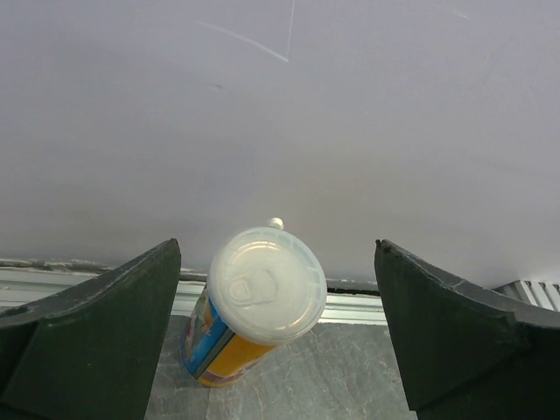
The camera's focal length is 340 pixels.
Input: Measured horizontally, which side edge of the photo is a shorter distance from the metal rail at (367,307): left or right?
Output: right
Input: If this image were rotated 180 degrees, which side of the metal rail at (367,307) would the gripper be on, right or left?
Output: right
